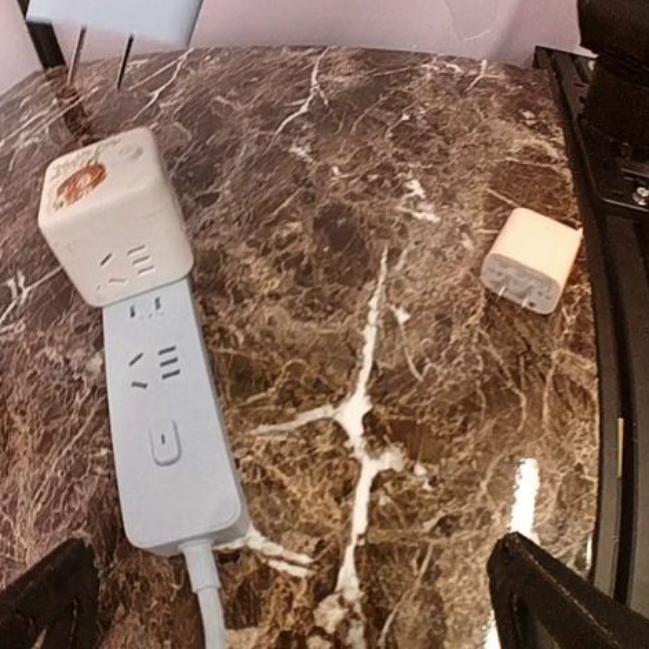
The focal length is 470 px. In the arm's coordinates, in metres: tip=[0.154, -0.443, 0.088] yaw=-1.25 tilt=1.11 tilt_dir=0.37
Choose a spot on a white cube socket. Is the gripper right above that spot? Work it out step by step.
White cube socket: pixel (109, 218)
Where the gripper would land: (319, 601)
Gap right in the picture ≈ -0.074 m
Gap up in the picture ≈ 0.129 m
Picture right, in the arm's axes = (cos(yaw), sin(yaw)) = (cos(-1.25), sin(-1.25)) = (0.315, -0.949)
Picture up, in the arm's axes = (-sin(yaw), cos(yaw)) = (0.949, 0.315)
Move = gap right · picture right + gap up · picture up = -0.074 · (0.315, -0.949) + 0.129 · (0.949, 0.315) = (0.099, 0.111) m
New position = tip + move = (0.154, -0.443) + (0.099, 0.111) = (0.253, -0.332) m
Distance to move = √(0.099² + 0.111²) = 0.149 m
Lined up (within 0.02 m)? 0.149 ≥ 0.02, so no
